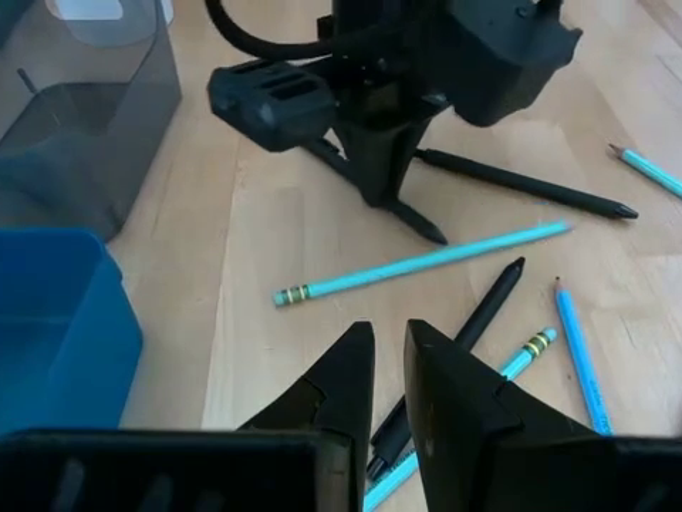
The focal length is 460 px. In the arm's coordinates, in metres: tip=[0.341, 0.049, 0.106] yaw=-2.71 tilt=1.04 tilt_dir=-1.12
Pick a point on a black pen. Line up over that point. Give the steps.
Black pen: at (390, 440)
Spot straight below the gripper: (383, 473)
Gap right in the picture ≈ 0.003 m
Gap up in the picture ≈ 0.014 m
Picture right, in the arm's axes = (cos(yaw), sin(yaw)) = (cos(-2.71), sin(-2.71)) = (-0.908, -0.418)
Picture up, in the arm's axes = (-sin(yaw), cos(yaw)) = (0.418, -0.908)
Move = gap right * picture right + gap up * picture up = 0.003 * (-0.908, -0.418) + 0.014 * (0.418, -0.908) = (0.003, -0.014) m
New position = tip + move = (0.341, 0.049) + (0.003, -0.014) = (0.344, 0.035) m
Distance to move = sqrt(0.003^2 + (-0.014)^2) = 0.014 m
Lined up before moving (within 0.02 m)? 0.014 < 0.02, so yes
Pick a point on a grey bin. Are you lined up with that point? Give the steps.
Grey bin: at (33, 111)
Spot straight below the gripper: (383, 473)
Gap right in the picture ≈ -0.263 m
Gap up in the picture ≈ 0.264 m
Picture right, in the arm's axes = (cos(yaw), sin(yaw)) = (cos(-2.71), sin(-2.71)) = (-0.908, -0.418)
Picture up, in the arm's axes = (-sin(yaw), cos(yaw)) = (0.418, -0.908)
Move = gap right * picture right + gap up * picture up = -0.263 * (-0.908, -0.418) + 0.264 * (0.418, -0.908) = (0.349, -0.130) m
New position = tip + move = (0.341, 0.049) + (0.349, -0.130) = (0.690, -0.081) m
Distance to move = sqrt(0.349^2 + (-0.130)^2) = 0.372 m
Lined up (within 0.02 m)? 0.372 >= 0.02, so no
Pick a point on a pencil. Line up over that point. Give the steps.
Pencil: at (563, 297)
Spot straight below the gripper: (383, 473)
Gap right in the picture ≈ 0.100 m
Gap up in the picture ≈ 0.086 m
Picture right, in the arm's axes = (cos(yaw), sin(yaw)) = (cos(-2.71), sin(-2.71)) = (-0.908, -0.418)
Picture up, in the arm's axes = (-sin(yaw), cos(yaw)) = (0.418, -0.908)
Move = gap right * picture right + gap up * picture up = 0.100 * (-0.908, -0.418) + 0.086 * (0.418, -0.908) = (-0.055, -0.120) m
New position = tip + move = (0.341, 0.049) + (-0.055, -0.120) = (0.286, -0.071) m
Distance to move = sqrt((-0.055)^2 + (-0.120)^2) = 0.132 m
Lined up before moving (within 0.02 m)? 0.132 >= 0.02, so no
